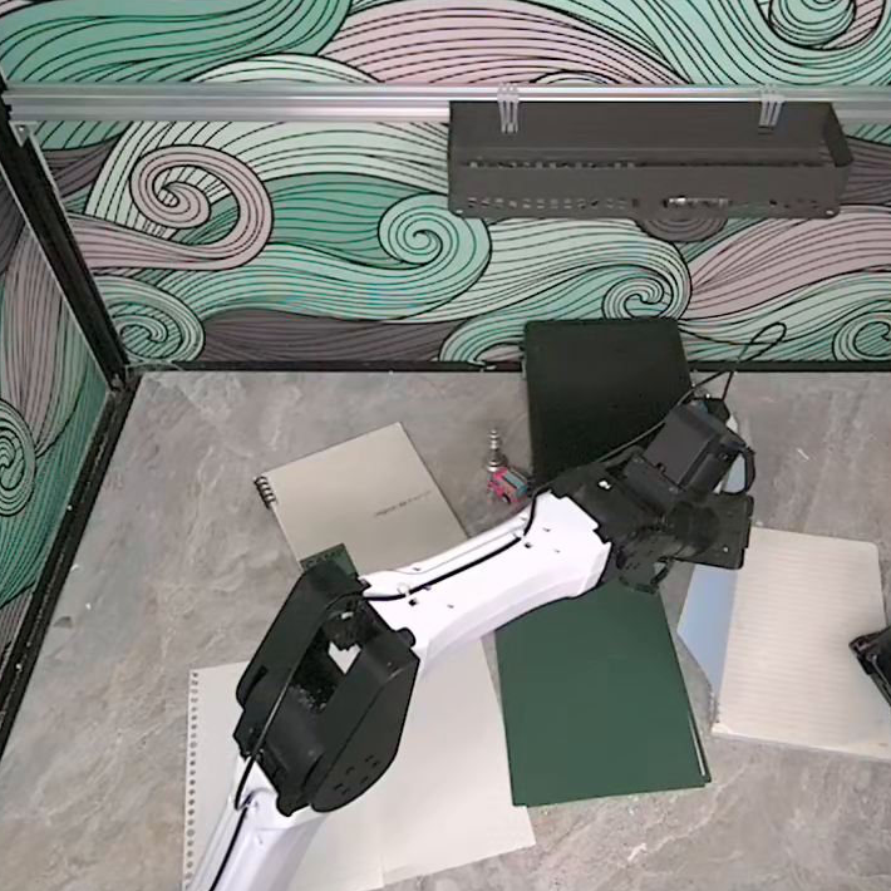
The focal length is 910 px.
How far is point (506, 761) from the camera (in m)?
0.891
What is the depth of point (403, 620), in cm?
53.6
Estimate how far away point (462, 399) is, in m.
1.209
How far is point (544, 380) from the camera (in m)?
1.153
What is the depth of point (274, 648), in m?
0.553
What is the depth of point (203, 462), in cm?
113.8
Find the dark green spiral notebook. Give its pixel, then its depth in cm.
(596, 698), 93.1 cm
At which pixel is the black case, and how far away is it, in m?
(590, 380), 1.166 m
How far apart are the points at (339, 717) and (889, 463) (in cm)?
85.1
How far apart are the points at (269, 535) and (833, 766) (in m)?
0.658
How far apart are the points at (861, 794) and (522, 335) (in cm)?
67.3
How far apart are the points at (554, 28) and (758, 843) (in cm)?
81.8
